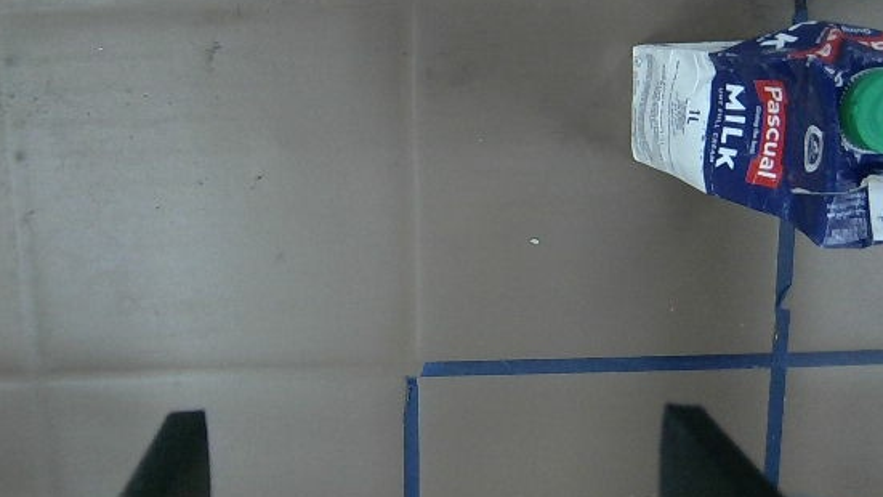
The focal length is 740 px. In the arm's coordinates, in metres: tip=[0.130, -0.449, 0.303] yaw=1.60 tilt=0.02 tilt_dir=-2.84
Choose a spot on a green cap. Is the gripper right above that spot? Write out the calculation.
Green cap: pixel (861, 113)
Spot straight below the gripper: (401, 211)
Offset right in the picture ≈ 0.161 m
Offset up in the picture ≈ 0.062 m
Picture right, in the arm's axes = (cos(yaw), sin(yaw)) = (cos(1.60), sin(1.60)) = (-0.029, 1.000)
Picture up, in the arm's axes = (-sin(yaw), cos(yaw)) = (-1.000, -0.029)
Move = offset right × picture right + offset up × picture up = 0.161 × (-0.029, 1.000) + 0.062 × (-1.000, -0.029) = (-0.067, 0.159) m
Goal = tip + move = (0.130, -0.449) + (-0.067, 0.159) = (0.063, -0.290) m
Length of the move = √((-0.067)² + 0.159²) = 0.173 m
Lined up (within 0.02 m)? 0.173 ≥ 0.02, so no
